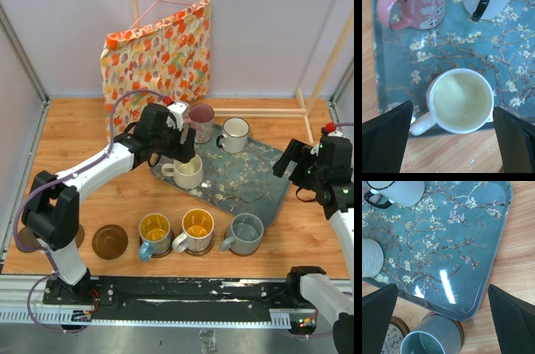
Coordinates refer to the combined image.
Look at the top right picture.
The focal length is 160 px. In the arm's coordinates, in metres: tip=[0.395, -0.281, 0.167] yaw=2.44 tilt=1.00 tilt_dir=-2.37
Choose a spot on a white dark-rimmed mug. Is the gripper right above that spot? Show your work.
White dark-rimmed mug: pixel (496, 8)
Where the gripper would land: (441, 106)
Offset right in the image ≈ 0.089 m
Offset up in the image ≈ 0.175 m
Image right, in the arm's axes = (cos(yaw), sin(yaw)) = (cos(2.44), sin(2.44)) = (-0.764, 0.645)
Image up, in the arm's axes = (-sin(yaw), cos(yaw)) = (-0.645, -0.764)
Move = offset right · image right + offset up · image up = 0.089 · (-0.764, 0.645) + 0.175 · (-0.645, -0.764) = (-0.181, -0.076) m
New position = tip + move = (0.395, -0.281) + (-0.181, -0.076) = (0.214, -0.357) m
Distance to move = √((-0.181)² + (-0.076)²) = 0.196 m
Lined up (within 0.02 m)? 0.196 ≥ 0.02, so no
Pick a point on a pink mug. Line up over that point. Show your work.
Pink mug: pixel (416, 14)
Where the gripper would land: (441, 106)
Offset right in the image ≈ -0.047 m
Offset up in the image ≈ 0.139 m
Image right, in the arm's axes = (cos(yaw), sin(yaw)) = (cos(2.44), sin(2.44)) = (-0.764, 0.645)
Image up, in the arm's axes = (-sin(yaw), cos(yaw)) = (-0.645, -0.764)
Move = offset right · image right + offset up · image up = -0.047 · (-0.764, 0.645) + 0.139 · (-0.645, -0.764) = (-0.054, -0.137) m
New position = tip + move = (0.395, -0.281) + (-0.054, -0.137) = (0.341, -0.418) m
Distance to move = √((-0.054)² + (-0.137)²) = 0.147 m
Lined up before the move (within 0.02 m)? 0.147 ≥ 0.02, so no
